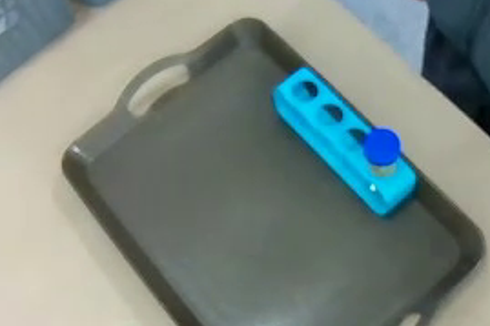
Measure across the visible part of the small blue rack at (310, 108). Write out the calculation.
True size ≈ 17.6 cm
Edges: (284, 80), (403, 199)
Size in pixels = √((403 − 284)² + (199 − 80)²) = 168 px
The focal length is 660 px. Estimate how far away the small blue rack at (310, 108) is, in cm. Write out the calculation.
Depth = focal length × true size ÷ size in pixels = 660 × 17.6 ÷ 168 = 69.1 cm
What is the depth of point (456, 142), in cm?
71.2
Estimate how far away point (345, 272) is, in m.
0.658
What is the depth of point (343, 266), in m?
0.660
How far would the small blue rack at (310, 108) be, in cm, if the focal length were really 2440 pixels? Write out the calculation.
Depth = focal length × true size ÷ size in pixels = 2440 × 17.6 ÷ 168 = 255.6 cm
